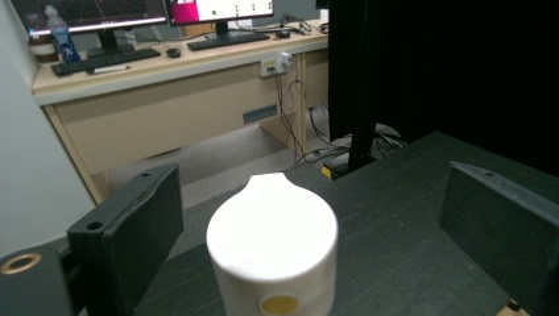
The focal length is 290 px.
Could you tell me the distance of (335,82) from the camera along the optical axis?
150.7cm

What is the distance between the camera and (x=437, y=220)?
61.3 cm

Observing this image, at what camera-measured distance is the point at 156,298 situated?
48.9 centimetres

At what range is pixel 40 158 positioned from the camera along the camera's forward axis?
1203mm

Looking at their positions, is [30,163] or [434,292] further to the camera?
[30,163]

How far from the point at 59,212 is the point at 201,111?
2.675 feet

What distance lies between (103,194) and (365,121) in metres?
1.46

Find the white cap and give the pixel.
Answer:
[272,228]

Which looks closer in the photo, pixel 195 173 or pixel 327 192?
pixel 327 192

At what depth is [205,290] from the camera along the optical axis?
1.628 ft

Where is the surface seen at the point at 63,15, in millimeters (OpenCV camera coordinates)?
(-1085, -725, 1433)

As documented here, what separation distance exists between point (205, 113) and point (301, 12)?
10.637 feet

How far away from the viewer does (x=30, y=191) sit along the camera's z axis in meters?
1.23

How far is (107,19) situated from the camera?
152.6 cm

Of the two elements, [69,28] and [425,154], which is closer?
[425,154]

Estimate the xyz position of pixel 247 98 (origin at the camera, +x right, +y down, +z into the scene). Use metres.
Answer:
(-0.177, -0.334, 1.575)

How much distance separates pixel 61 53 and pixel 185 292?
1.49 meters

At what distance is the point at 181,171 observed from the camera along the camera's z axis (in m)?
1.93
